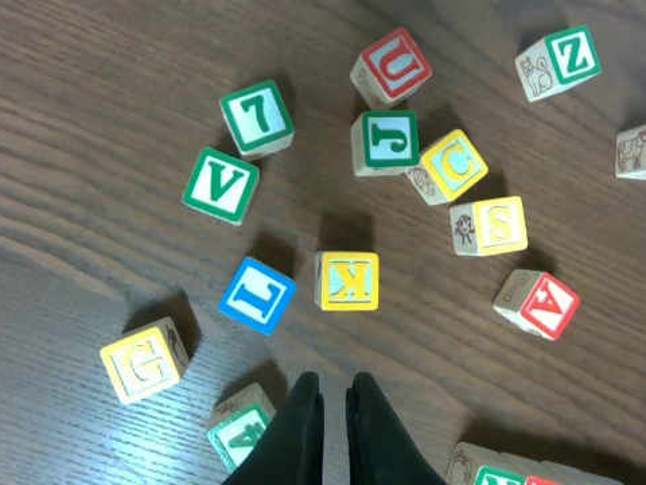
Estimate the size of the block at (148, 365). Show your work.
Real size ≈ 3.2 cm
Edge pixels: (133, 330), (159, 390)
Size in the image = √((159 - 133)² + (390 - 330)²) = 65 px
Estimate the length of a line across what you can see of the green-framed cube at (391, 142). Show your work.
Real size ≈ 3.6 cm
Edge pixels: (351, 144), (417, 141)
Size in the image = √((417 - 351)² + (144 - 141)²) = 66 px
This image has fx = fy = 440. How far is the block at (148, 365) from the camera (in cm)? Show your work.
Distance from the camera = focal length · real size / size in the image = 440 · 3.2 / 65 = 21.7 cm
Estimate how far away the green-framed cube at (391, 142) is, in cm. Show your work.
Distance from the camera = focal length · real size / size in the image = 440 · 3.6 / 66 = 24.0 cm
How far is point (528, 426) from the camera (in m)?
0.276
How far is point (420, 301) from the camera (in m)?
0.265
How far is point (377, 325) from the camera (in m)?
0.261
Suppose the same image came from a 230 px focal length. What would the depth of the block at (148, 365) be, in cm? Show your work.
Distance from the camera = focal length · real size / size in the image = 230 · 3.2 / 65 = 11.3 cm
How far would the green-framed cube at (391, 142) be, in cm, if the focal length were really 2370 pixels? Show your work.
Distance from the camera = focal length · real size / size in the image = 2370 · 3.6 / 66 = 129.3 cm
